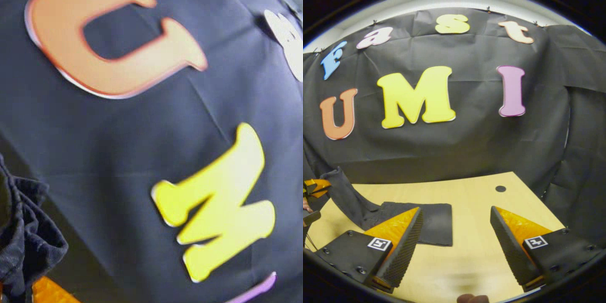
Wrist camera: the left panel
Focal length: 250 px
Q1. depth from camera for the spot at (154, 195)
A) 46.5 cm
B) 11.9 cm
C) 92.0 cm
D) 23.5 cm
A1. A)

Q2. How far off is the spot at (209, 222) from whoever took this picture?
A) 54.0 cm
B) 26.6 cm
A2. A)

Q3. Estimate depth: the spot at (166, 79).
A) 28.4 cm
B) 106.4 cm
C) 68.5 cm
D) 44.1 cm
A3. D)

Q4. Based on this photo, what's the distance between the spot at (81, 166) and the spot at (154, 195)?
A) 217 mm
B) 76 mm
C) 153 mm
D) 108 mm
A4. C)

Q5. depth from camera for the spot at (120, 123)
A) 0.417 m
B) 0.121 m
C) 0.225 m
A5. A)

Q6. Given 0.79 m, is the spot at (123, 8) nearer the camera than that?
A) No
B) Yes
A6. B)

